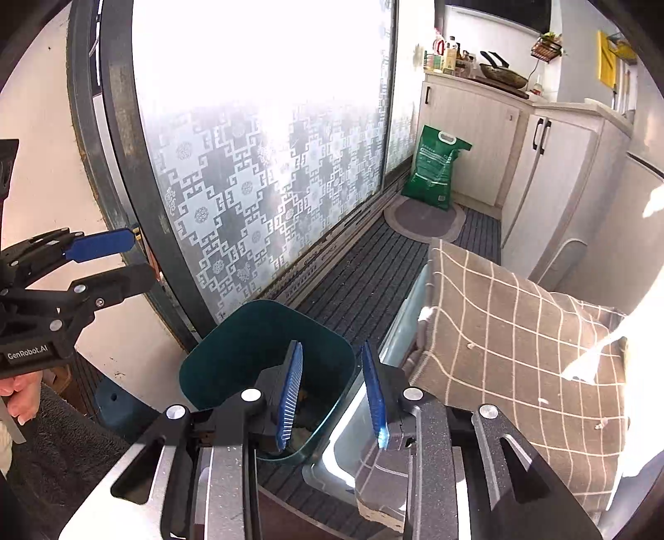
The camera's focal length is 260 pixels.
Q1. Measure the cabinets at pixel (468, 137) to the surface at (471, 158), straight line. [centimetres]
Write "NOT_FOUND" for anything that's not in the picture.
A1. 12.1

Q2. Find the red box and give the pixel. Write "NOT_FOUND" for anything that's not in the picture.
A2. NOT_FOUND

